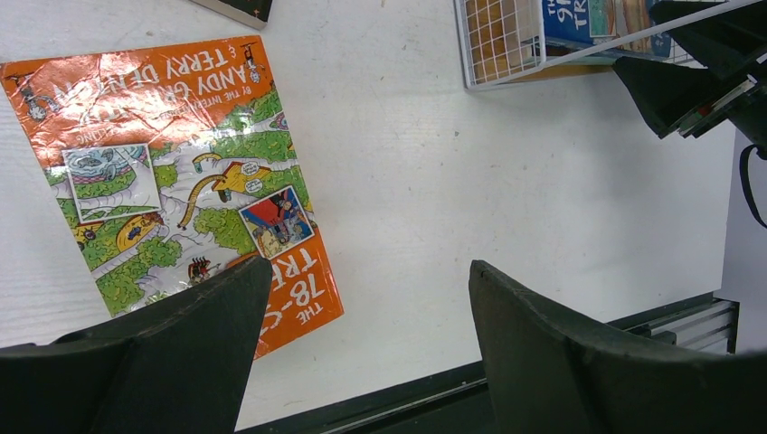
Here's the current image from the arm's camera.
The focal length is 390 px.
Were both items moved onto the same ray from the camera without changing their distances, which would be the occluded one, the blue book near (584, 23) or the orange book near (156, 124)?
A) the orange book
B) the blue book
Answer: B)
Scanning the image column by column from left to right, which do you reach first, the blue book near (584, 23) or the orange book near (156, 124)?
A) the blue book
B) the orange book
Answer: B)
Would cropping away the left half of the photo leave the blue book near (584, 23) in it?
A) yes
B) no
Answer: A)
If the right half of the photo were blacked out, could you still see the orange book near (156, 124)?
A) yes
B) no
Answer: A)
